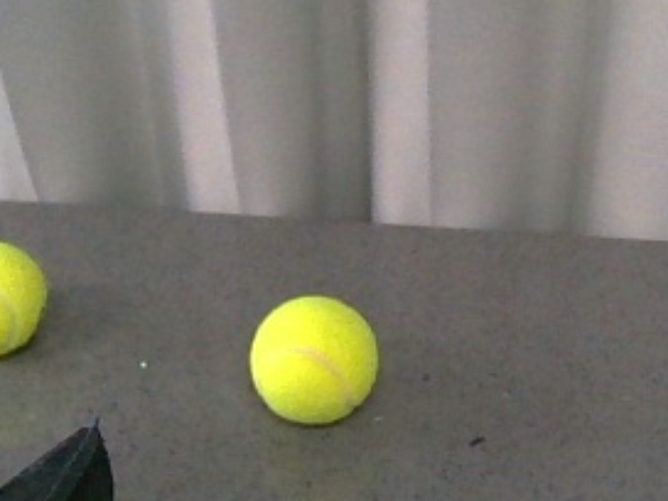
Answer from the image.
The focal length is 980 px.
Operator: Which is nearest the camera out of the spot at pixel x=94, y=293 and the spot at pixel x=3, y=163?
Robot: The spot at pixel x=94, y=293
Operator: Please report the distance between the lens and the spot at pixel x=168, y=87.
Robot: 72.4 centimetres
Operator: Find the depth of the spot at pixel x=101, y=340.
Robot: 60.7 centimetres
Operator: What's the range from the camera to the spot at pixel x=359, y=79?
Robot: 68.9 centimetres
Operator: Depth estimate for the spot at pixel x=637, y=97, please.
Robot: 65.1 centimetres
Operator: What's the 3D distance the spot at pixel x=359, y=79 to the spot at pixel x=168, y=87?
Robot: 14.3 centimetres
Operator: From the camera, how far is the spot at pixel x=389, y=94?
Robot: 67.7 centimetres
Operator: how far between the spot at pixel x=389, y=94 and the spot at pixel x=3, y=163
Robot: 29.6 centimetres
